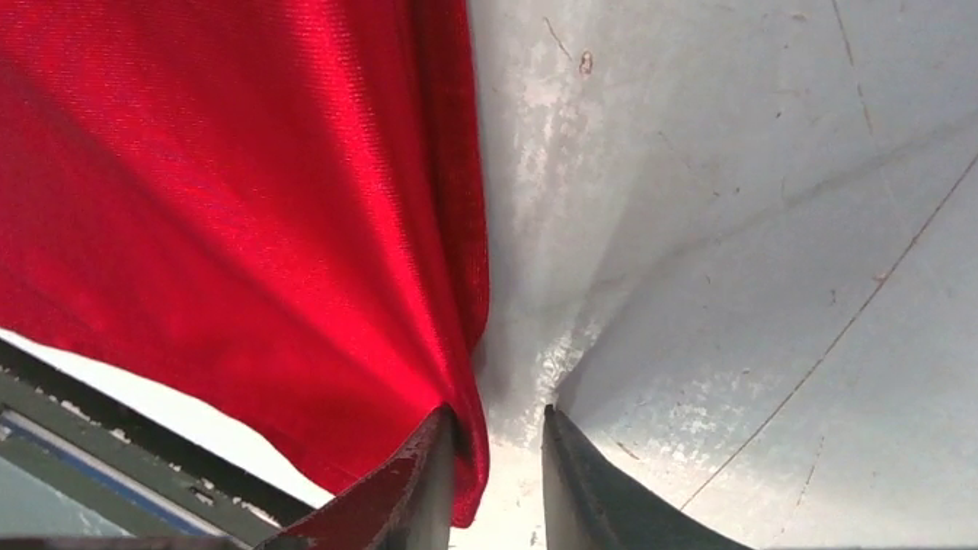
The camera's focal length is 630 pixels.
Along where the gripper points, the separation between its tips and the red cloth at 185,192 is 3.8 centimeters.
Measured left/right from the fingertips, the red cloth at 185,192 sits 7.2 centimeters to the left.
